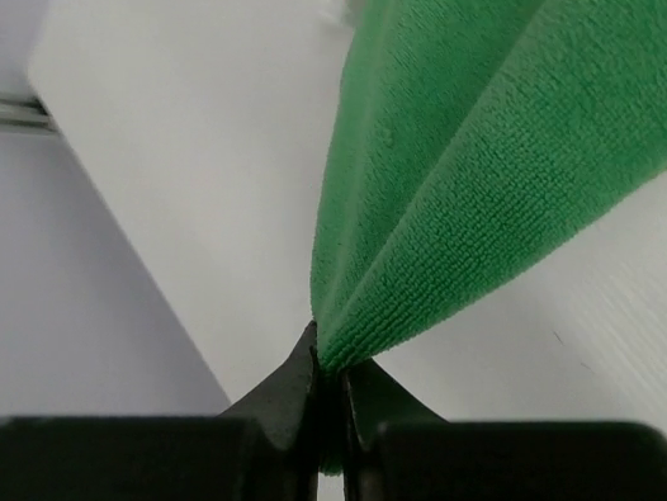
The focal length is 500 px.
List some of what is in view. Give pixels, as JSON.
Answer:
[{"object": "green towel", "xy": [485, 156]}]

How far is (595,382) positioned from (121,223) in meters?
0.416

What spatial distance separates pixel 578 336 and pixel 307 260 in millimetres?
183

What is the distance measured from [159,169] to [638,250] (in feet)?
1.201

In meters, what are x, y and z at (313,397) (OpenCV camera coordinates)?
(-0.004, 0.027, 0.091)

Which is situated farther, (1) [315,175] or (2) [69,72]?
(2) [69,72]

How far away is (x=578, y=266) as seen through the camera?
26.1cm

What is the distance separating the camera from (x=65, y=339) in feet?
1.371

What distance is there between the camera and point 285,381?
0.098 metres

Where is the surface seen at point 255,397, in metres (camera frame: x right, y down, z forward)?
(-0.014, 0.027, 0.089)

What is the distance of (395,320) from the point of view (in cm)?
10.6

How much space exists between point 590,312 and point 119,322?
15.60 inches

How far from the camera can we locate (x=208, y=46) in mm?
386

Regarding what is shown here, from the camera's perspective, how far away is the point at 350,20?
0.318m

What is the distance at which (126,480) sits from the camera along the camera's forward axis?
31 millimetres

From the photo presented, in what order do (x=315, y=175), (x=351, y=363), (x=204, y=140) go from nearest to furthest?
(x=351, y=363), (x=315, y=175), (x=204, y=140)

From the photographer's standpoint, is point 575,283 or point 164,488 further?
point 575,283

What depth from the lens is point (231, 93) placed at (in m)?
0.380
